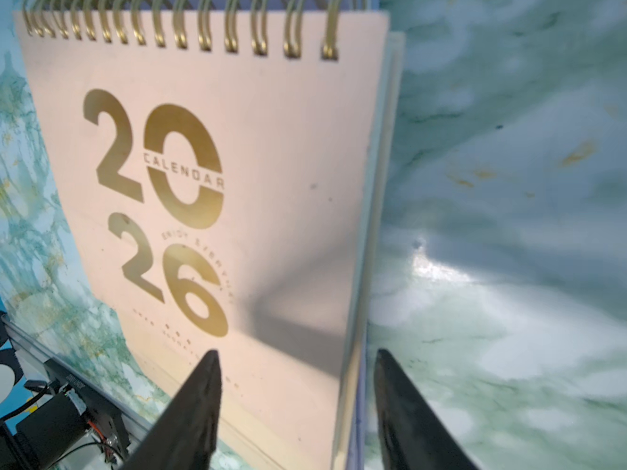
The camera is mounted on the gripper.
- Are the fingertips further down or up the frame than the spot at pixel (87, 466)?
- up
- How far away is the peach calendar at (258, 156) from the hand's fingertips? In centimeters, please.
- about 6.1cm
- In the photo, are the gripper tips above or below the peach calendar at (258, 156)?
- below
